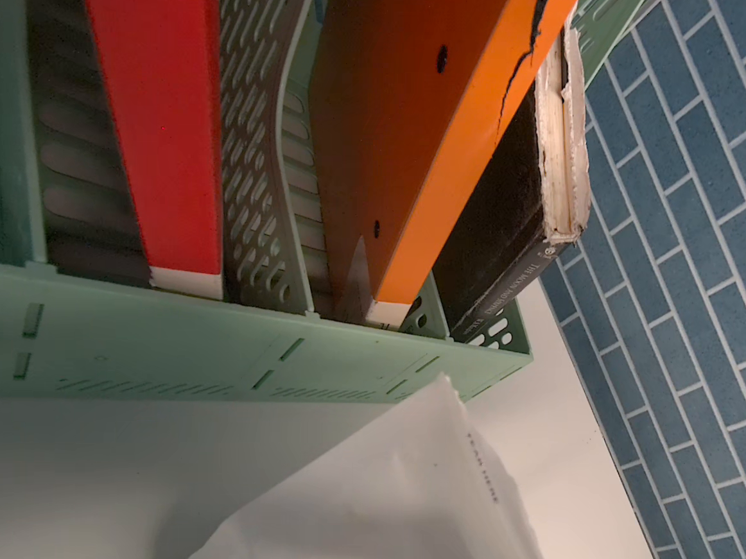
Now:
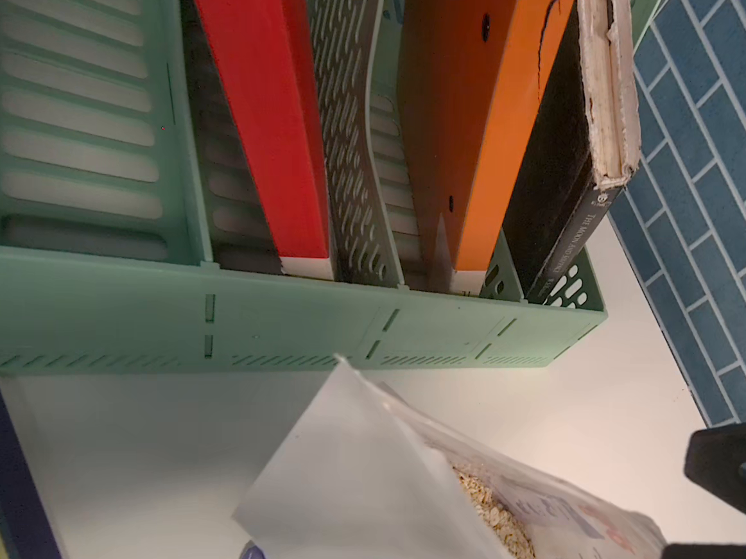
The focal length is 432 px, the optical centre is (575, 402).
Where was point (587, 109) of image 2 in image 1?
[540, 161]
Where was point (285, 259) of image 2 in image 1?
[157, 270]
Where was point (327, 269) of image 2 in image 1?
[216, 287]
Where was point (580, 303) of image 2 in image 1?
[504, 344]
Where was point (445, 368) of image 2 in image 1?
[347, 403]
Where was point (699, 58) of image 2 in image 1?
[621, 124]
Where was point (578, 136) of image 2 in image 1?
[528, 185]
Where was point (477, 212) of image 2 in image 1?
[410, 244]
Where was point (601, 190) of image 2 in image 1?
[550, 244]
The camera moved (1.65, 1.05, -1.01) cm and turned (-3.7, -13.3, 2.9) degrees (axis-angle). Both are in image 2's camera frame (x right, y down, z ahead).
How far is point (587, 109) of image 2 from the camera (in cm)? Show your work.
In image 1: (540, 161)
Lens distortion: small, but non-square pixels can throw off triangulation
Depth by eye ≈ 17.5 cm
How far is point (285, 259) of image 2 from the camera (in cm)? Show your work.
In image 1: (157, 270)
Lens distortion: small, but non-square pixels can throw off triangulation
Depth by eye ≈ 18.9 cm
